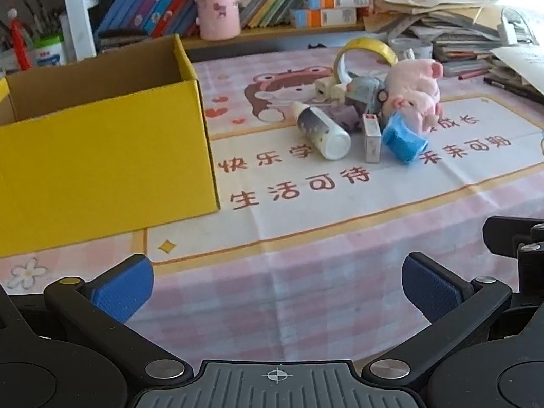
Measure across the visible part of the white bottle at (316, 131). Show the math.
Actual size ≈ 3.3 cm
Endpoints: (308, 141), (330, 118)
Apparent size = √((330 - 308)² + (141 - 118)²) = 32 px
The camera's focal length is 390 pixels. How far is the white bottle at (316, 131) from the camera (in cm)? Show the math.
Distance = focal length × actual size / apparent size = 390 × 3.3 / 32 = 40.2 cm
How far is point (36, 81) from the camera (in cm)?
40.2
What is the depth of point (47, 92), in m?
0.411
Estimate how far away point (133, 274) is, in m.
0.119
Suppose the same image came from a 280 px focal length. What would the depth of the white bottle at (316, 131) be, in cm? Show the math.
Distance = focal length × actual size / apparent size = 280 × 3.3 / 32 = 28.9 cm
